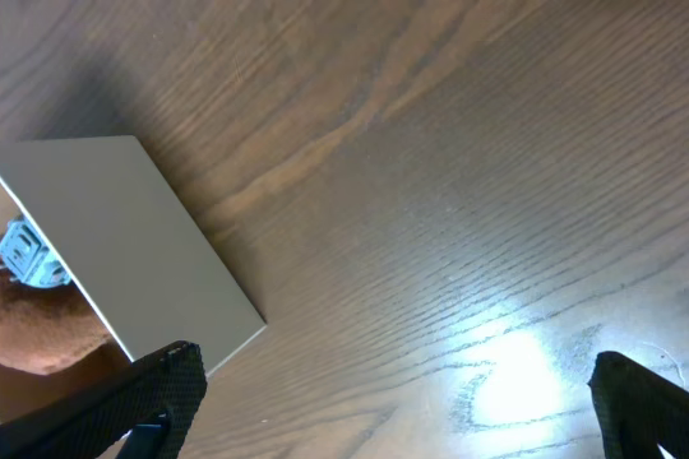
end effector tip to the plush at (42,344) distance = 0.341 m
the truck at (21,255) from gripper fingertips = 0.326 m
